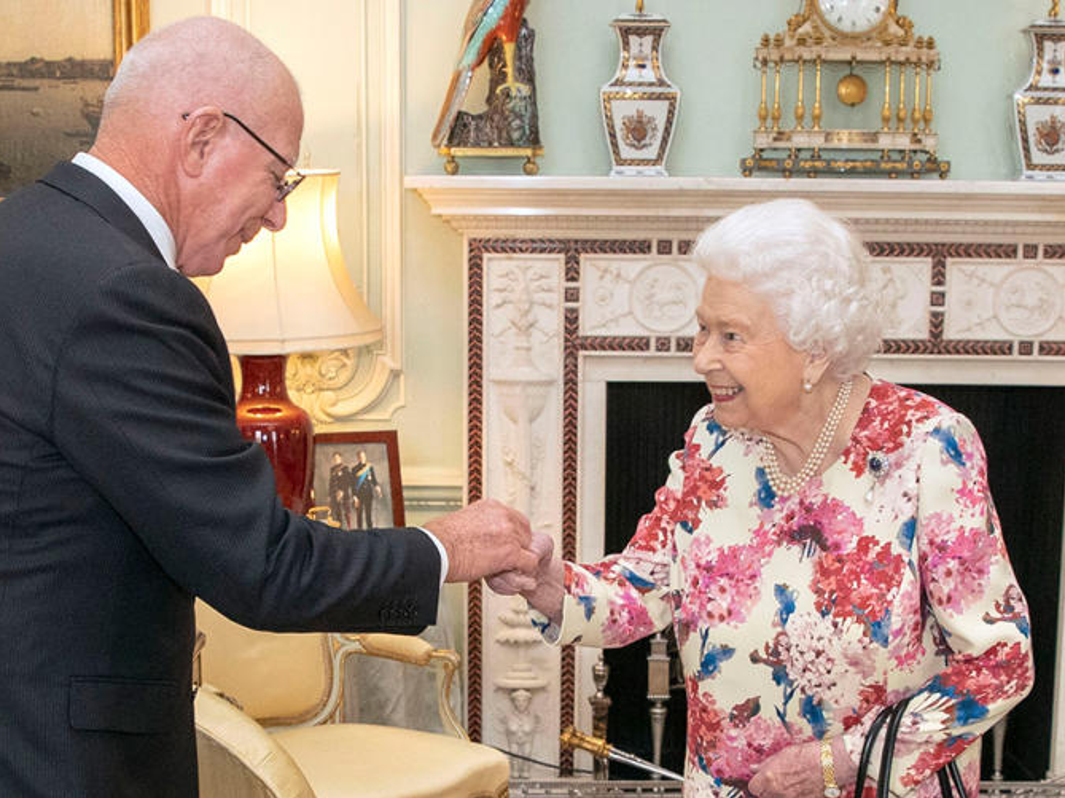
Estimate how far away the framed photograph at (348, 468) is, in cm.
398.8
